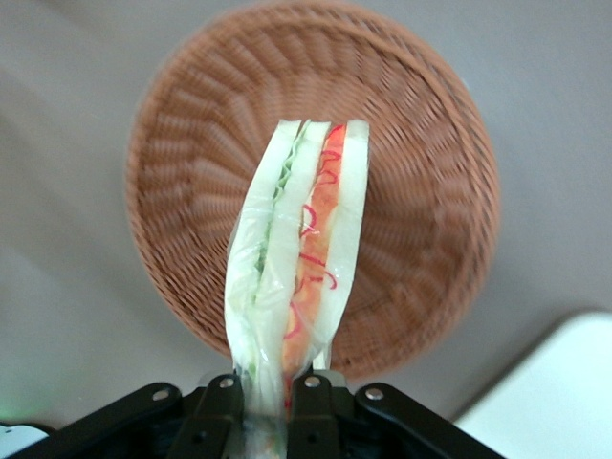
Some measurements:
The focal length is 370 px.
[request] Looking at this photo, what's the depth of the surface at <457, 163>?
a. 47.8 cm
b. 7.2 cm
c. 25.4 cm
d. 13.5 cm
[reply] c. 25.4 cm
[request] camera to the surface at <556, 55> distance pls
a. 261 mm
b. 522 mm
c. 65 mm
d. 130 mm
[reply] a. 261 mm
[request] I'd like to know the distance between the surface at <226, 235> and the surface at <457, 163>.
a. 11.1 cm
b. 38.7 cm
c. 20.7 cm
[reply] c. 20.7 cm
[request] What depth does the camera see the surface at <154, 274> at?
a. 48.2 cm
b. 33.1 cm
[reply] b. 33.1 cm
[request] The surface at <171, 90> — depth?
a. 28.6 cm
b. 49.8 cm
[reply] a. 28.6 cm
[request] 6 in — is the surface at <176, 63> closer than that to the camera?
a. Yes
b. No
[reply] b. No
